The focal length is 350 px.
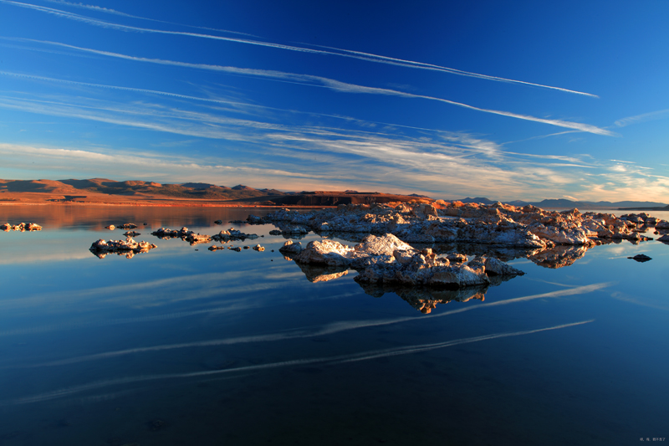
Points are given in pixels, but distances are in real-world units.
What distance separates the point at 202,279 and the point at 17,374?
4.40m

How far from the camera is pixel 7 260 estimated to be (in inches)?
382

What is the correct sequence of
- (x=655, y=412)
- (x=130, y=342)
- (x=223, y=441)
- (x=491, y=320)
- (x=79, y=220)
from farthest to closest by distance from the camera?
(x=79, y=220) → (x=491, y=320) → (x=130, y=342) → (x=655, y=412) → (x=223, y=441)

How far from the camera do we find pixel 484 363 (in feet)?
13.7

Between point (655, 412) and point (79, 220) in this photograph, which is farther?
point (79, 220)

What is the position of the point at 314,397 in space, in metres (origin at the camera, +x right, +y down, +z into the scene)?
(-0.19, 1.69, 3.35)

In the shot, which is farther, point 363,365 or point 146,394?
point 363,365

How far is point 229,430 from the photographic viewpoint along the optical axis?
2.84m

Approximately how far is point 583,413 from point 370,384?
1.97 m

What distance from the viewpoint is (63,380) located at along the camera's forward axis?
11.8ft

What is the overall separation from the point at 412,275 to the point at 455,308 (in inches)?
70.2

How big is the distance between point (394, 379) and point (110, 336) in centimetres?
385

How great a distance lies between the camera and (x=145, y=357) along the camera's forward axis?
412 centimetres

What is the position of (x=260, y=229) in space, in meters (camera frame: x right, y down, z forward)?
(-4.77, 0.43, 22.23)

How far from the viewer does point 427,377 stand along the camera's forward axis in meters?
3.80

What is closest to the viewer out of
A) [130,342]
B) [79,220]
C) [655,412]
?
[655,412]

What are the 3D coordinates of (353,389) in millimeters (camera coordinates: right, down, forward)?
(190, 1683, 3490)

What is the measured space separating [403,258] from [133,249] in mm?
9482

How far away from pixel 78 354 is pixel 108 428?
1816 millimetres

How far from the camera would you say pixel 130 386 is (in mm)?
3504

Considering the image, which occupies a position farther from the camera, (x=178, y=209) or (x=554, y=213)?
(x=178, y=209)

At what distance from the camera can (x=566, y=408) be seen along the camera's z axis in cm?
328

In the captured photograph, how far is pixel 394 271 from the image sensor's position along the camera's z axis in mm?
8430
